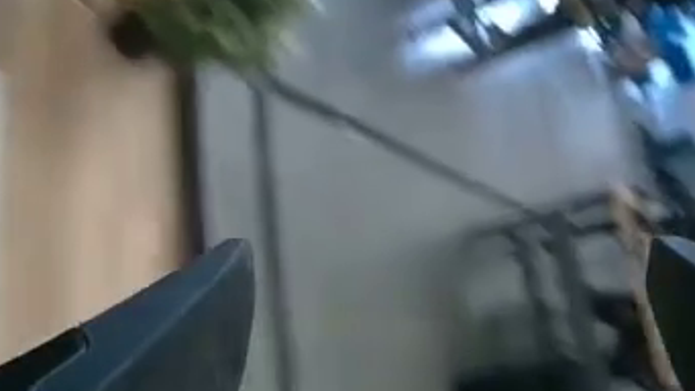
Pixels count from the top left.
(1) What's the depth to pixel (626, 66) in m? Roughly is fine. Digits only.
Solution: 3.8
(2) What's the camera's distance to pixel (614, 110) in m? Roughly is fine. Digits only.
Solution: 4.9
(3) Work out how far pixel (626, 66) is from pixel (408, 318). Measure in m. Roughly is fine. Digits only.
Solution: 2.1
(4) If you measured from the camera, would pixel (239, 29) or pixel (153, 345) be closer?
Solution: pixel (153, 345)
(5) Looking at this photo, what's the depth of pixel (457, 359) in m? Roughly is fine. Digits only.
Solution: 3.0
